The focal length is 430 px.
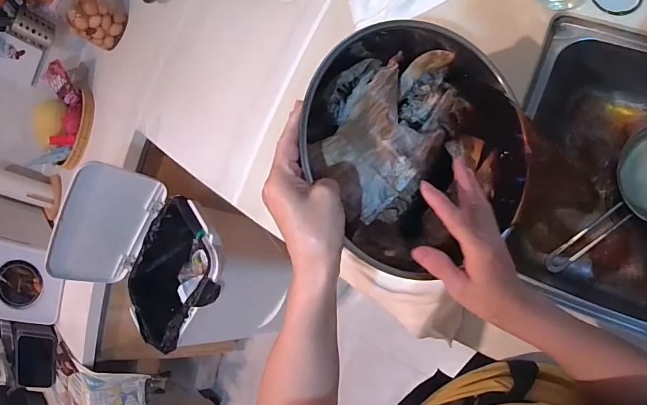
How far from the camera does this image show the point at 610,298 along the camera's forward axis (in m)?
0.571

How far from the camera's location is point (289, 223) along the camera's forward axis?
33.7cm

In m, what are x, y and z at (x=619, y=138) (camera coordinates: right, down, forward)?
(0.512, -0.095, 0.611)

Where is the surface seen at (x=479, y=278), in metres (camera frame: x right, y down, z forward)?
(0.130, 0.069, 0.350)

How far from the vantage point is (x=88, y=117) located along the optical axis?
1.299 metres

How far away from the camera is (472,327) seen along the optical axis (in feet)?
1.695

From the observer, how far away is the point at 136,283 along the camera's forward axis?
1.181m

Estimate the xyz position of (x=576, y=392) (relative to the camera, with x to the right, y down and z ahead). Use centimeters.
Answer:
(22.8, 20.0, 33.7)

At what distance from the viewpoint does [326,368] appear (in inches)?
14.99

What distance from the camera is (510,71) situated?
521 mm

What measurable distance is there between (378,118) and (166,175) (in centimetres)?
93.7

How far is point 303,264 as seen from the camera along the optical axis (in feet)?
1.109

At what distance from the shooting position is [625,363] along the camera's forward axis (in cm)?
32.9
